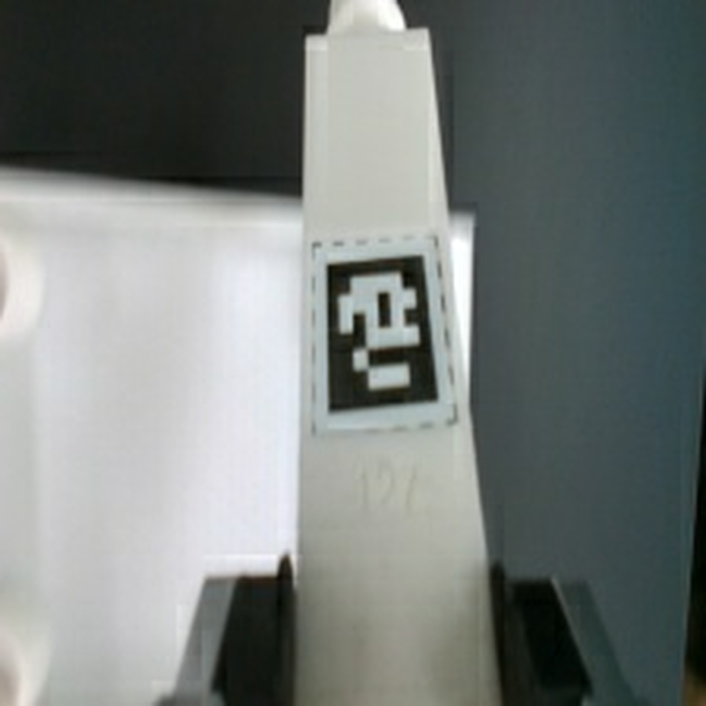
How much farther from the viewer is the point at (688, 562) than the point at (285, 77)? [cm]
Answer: 4.9 centimeters.
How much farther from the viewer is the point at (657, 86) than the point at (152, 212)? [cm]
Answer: 4.4 centimeters.
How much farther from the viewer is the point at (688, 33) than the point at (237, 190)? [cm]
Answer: 4.0 centimeters.
